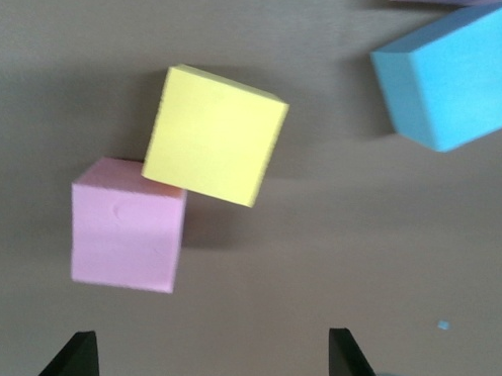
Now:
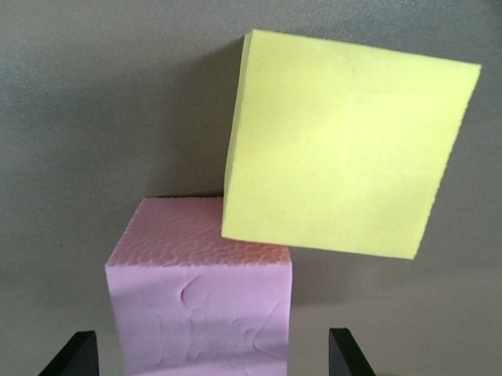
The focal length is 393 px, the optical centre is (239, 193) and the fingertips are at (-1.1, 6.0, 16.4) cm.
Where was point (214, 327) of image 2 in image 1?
[132, 233]
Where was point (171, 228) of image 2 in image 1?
[116, 173]
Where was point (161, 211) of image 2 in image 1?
[112, 164]
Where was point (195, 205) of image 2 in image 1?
[133, 165]
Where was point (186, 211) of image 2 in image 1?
[127, 167]
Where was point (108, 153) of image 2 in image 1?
[84, 123]
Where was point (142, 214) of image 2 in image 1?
[100, 164]
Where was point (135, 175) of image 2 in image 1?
[99, 140]
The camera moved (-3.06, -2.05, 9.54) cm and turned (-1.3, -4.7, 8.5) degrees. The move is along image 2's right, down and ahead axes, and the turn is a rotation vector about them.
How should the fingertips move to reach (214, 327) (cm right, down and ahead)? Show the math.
In image 1: (132, 233)
Lens distortion: small
Without the rotation = (132, 233) rotated by (1.3, 4.7, -8.5) degrees = (172, 236)
Disparity in y = 236 - 327 = -91 px
Pixels from centre = 236 - 193 = 43 px
Depth = (focal length * move down - pixels from centre * move ahead) / disparity = (393 * (-2.05) - 43 * 9.54) / (-91) = (-805.65 - 410.22) / (-91) = -1215.87 / (-91) = 13.4 cm
Right of the camera = (x - centre x) * depth / focal length = (214 - 239) * 13.4 / 393 = -0.9 cm
Down from the camera = (y - centre y) * depth / focal length = (327 - 193) * 13.4 / 393 = 4.6 cm
From the fingertips = (right, down, depth) - fingertips = (-0.9, 4.6, 13.4) - (-1.1, 6.0, 16.4) = (0.2, -1.4, -3.0) cm
If I closed now, would that point be between the fingertips? maybe
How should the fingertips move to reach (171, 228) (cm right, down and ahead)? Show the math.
In image 1: (116, 173)
Lens distortion: small
Without the rotation = (116, 173) rotated by (1.3, 4.7, -8.5) degrees = (148, 180)
Disparity in y = 180 - 228 = -48 px
Pixels from centre = 180 - 193 = -13 px
Depth = (focal length * move down - pixels from centre * move ahead) / disparity = (393 * (-2.05) - (-13) * 9.54) / (-48) = (-805.65 - (-124.02)) / (-48) = -681.63 / (-48) = 14.2 cm
Right of the camera = (x - centre x) * depth / focal length = (171 - 239) * 14.2 / 393 = -2.5 cm
Down from the camera = (y - centre y) * depth / focal length = (228 - 193) * 14.2 / 393 = 1.3 cm
From the fingertips = (right, down, depth) - fingertips = (-2.5, 1.3, 14.2) - (-1.1, 6.0, 16.4) = (-1.4, -4.7, -2.2) cm
If I closed now, would that point be between the fingertips? no
